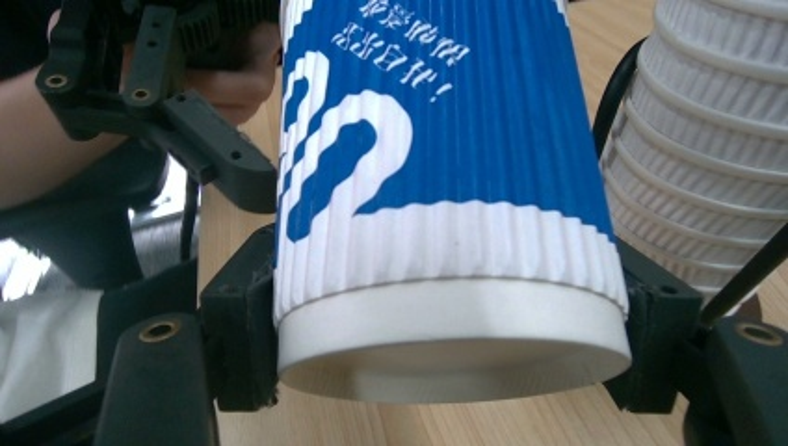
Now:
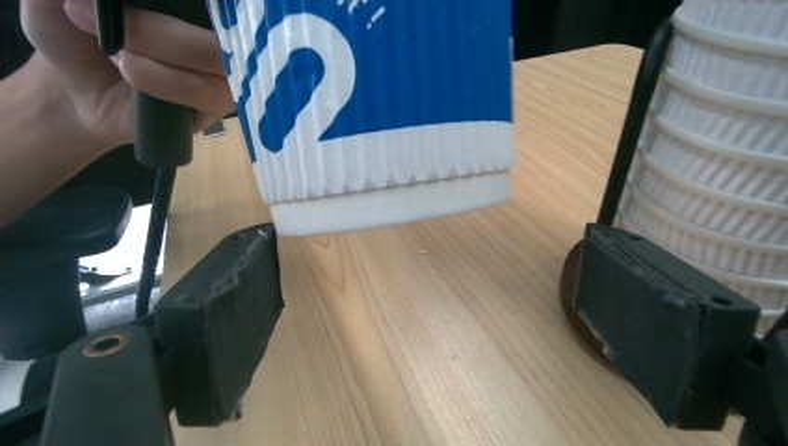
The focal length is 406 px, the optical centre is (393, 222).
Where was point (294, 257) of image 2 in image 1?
hidden
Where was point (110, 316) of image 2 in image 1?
[155, 243]
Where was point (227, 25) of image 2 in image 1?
moved
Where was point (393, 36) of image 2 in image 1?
moved
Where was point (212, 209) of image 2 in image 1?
hidden
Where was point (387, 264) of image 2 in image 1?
hidden
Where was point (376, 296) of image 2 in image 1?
hidden
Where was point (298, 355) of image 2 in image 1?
hidden
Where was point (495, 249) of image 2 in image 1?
hidden
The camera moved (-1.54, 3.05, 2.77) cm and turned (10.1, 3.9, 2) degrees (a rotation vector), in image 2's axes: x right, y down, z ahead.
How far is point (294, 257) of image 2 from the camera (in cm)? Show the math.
Same point in image 1: hidden, so can't triangulate
Estimated depth ≈ 25.4 cm
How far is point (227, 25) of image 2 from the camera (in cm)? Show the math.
Same point in image 1: it moved, so can't triangulate
Estimated depth ≈ 8.0 cm
